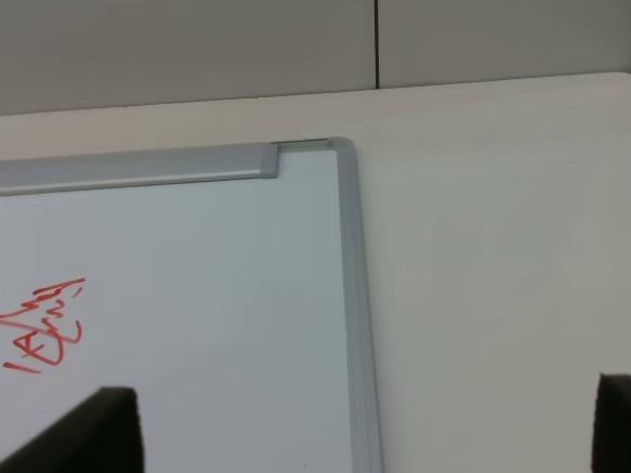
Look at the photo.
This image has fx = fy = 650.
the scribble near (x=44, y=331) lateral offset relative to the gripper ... left by 22.3 cm
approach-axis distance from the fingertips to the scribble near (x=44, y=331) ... 32.5 cm
